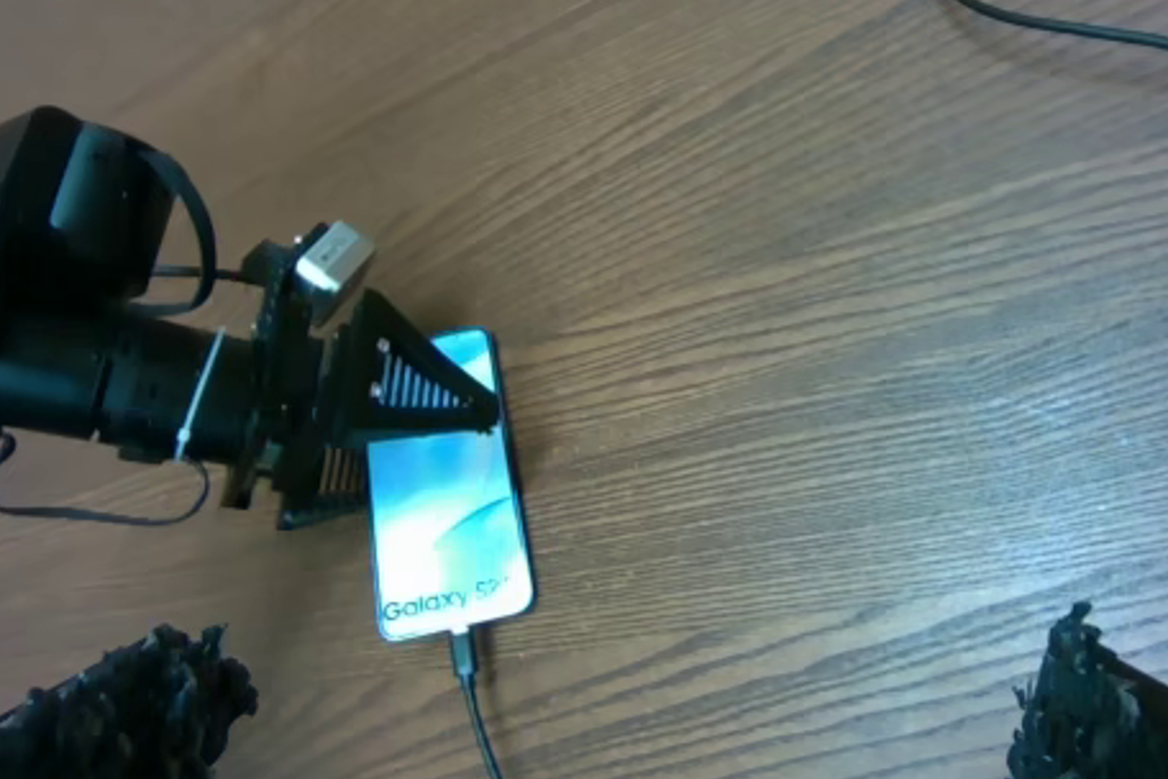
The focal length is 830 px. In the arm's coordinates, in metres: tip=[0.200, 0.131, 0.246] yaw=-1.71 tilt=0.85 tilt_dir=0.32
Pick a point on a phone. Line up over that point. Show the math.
Phone: pixel (444, 483)
Where the gripper would land: (943, 655)
Offset right in the image ≈ -0.228 m
Offset up in the image ≈ 0.079 m
Image right, in the arm's axes = (cos(yaw), sin(yaw)) = (cos(-1.71), sin(-1.71)) = (-0.139, -0.990)
Image up, in the arm's axes = (-sin(yaw), cos(yaw)) = (0.990, -0.139)
Move = offset right × image right + offset up × image up = -0.228 × (-0.139, -0.990) + 0.079 × (0.990, -0.139) = (0.110, 0.215) m
Target = tip + move = (0.200, 0.131) + (0.110, 0.215) = (0.310, 0.346) m
Length of the move = √(0.110² + 0.215²) = 0.242 m
Lined up to begin with (within 0.02 m)? 0.242 ≥ 0.02, so no
